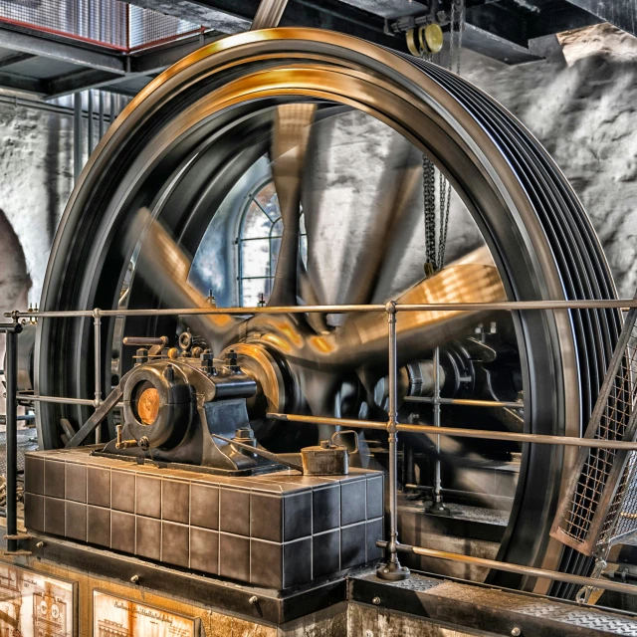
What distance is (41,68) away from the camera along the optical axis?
7.23 m

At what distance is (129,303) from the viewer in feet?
13.4

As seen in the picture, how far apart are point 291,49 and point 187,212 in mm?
1219

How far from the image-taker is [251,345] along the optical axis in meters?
3.46

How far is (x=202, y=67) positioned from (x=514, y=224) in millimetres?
1474

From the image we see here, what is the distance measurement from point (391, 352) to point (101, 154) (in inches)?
75.7

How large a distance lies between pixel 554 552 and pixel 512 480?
5.16 ft

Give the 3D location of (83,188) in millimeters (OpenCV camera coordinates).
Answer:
(-953, -526, 3746)

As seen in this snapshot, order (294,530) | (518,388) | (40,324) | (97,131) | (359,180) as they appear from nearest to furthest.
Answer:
(294,530) < (40,324) < (518,388) < (359,180) < (97,131)

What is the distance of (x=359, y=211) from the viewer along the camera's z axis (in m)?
6.60

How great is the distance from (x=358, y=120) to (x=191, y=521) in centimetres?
463

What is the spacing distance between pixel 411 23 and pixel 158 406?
2.92 meters

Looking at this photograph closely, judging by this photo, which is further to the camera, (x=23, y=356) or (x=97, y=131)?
(x=97, y=131)

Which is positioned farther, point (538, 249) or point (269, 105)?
point (269, 105)

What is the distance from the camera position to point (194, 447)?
2607mm

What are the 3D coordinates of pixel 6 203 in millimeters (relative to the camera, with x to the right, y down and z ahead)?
(-2639, -972, 7828)

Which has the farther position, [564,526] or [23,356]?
[23,356]

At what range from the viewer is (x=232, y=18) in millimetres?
4637

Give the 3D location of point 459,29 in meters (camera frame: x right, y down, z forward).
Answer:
(0.71, -1.46, 4.67)

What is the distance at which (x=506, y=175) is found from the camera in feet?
8.32

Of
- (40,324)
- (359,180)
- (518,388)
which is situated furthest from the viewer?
(359,180)

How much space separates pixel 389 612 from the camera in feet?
7.47

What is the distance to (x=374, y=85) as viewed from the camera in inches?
113
